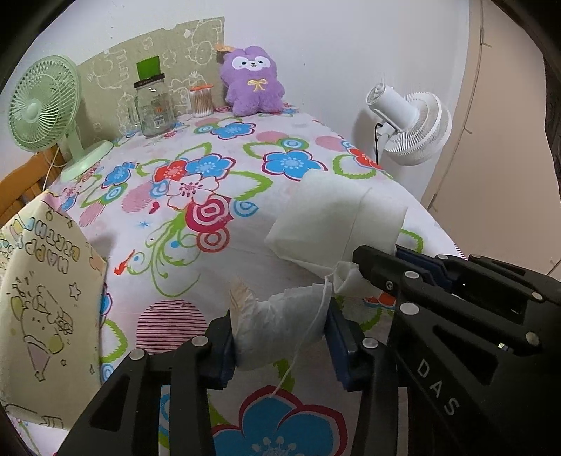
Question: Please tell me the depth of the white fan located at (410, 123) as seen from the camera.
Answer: 19.5 inches, roughly.

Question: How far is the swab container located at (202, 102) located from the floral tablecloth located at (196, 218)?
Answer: Roughly 15.7 inches in a straight line.

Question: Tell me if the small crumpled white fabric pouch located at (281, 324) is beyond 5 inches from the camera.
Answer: no

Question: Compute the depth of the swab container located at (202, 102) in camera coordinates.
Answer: It's about 16.2 inches away.

